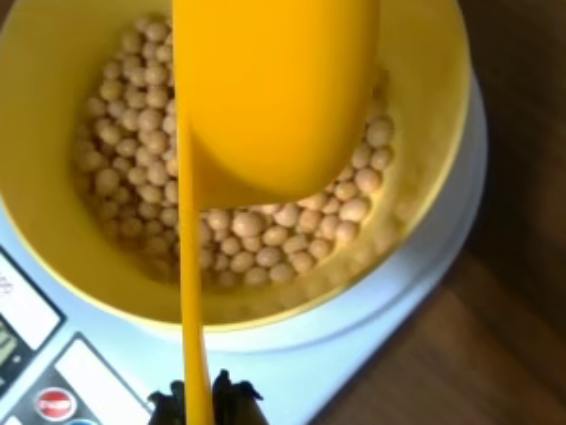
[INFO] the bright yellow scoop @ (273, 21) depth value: 0.093 metres
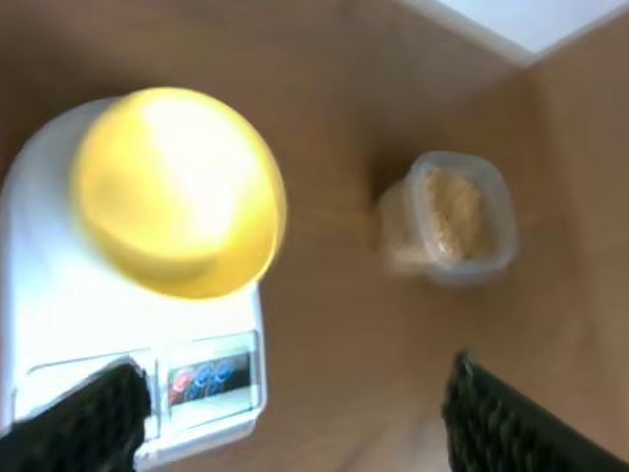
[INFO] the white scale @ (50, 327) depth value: 0.222 metres
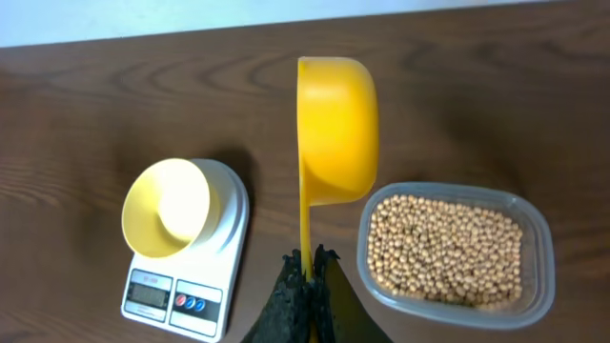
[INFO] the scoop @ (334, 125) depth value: 0.099 metres
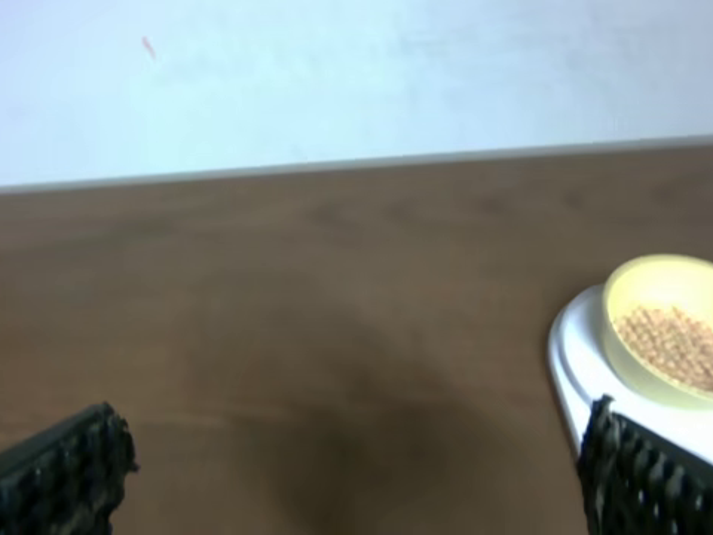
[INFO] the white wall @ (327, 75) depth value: 0.544 metres
